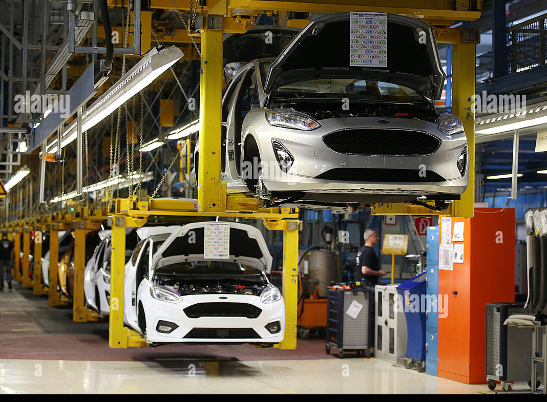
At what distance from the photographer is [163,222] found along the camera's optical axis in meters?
14.4

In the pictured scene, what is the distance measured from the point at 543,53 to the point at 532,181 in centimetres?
1418

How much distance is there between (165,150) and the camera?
1734 centimetres

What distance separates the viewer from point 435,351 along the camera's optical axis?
9.92m

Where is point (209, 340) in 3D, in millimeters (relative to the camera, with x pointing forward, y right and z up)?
(9071, -730, -1600)

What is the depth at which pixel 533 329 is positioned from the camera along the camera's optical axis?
26.6 ft

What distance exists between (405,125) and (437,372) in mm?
4659

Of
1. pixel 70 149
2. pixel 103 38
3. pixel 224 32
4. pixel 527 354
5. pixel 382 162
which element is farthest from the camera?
pixel 70 149

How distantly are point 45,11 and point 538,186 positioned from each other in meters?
19.8

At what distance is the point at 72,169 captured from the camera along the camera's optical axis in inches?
1020

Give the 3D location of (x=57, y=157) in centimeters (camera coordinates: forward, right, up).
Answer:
(1136, -311, 62)

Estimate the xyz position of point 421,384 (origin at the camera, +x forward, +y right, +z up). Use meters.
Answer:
(9.17, 1.71, -2.12)

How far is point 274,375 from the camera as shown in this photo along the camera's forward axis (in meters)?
9.60

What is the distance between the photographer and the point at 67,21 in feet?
38.1

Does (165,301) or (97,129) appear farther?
(97,129)

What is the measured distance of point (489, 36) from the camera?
19.6 m

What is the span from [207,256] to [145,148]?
489 centimetres

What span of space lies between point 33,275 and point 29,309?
28.3 feet

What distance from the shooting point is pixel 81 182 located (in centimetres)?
946

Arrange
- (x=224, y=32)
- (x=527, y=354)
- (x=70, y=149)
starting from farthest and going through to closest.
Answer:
(x=70, y=149) → (x=527, y=354) → (x=224, y=32)

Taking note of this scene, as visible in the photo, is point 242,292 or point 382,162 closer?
point 382,162

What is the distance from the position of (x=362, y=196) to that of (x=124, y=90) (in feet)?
9.89
